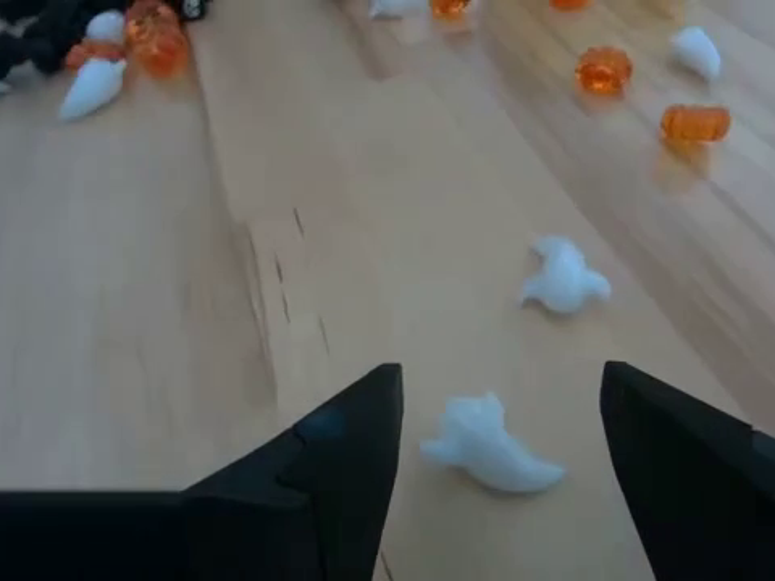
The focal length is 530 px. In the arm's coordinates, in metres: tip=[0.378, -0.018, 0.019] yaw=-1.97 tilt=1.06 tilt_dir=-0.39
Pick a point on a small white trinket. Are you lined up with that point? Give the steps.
Small white trinket: at (475, 446)
Where the gripper would land if lowered vertically: (495, 440)
Gap right in the picture ≈ -0.005 m
Gap up in the picture ≈ -0.001 m
Picture right, in the arm's axes = (cos(yaw), sin(yaw)) = (cos(-1.97), sin(-1.97)) = (-0.389, -0.921)
Picture up, in the arm's axes = (-sin(yaw), cos(yaw)) = (0.921, -0.389)
Move = gap right × picture right + gap up × picture up = -0.005 × (-0.389, -0.921) + (-0.001) × (0.921, -0.389) = (0.001, 0.005) m
Goal = tip + move = (0.378, -0.018) + (0.001, 0.005) = (0.379, -0.013) m
Distance to move = √(0.001² + 0.005²) = 0.005 m
Lined up (within 0.02 m)? 0.005 < 0.02, so yes
